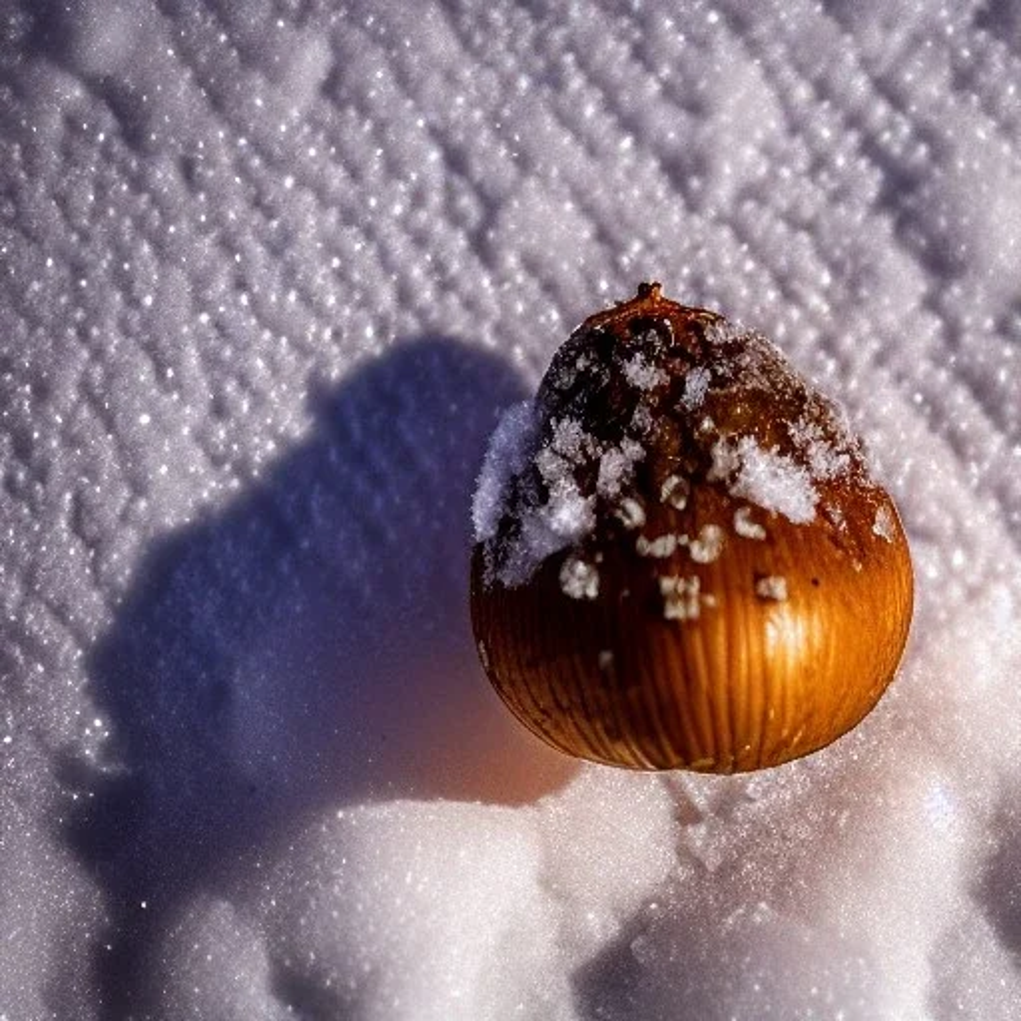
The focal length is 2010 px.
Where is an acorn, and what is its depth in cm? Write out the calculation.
Position in the image: (682, 551)
Edge pixels: (595, 316), (766, 766)
Span in the image = √((766 - 595)² + (766 - 316)²) = 481 px
Real span ≈ 2.2 cm
Depth = focal length × real span / span in the image = 2010 × 2.2 / 481 = 9.2 cm
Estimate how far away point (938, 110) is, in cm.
10.6
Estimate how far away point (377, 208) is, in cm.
10.9
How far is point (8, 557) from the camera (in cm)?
10.9
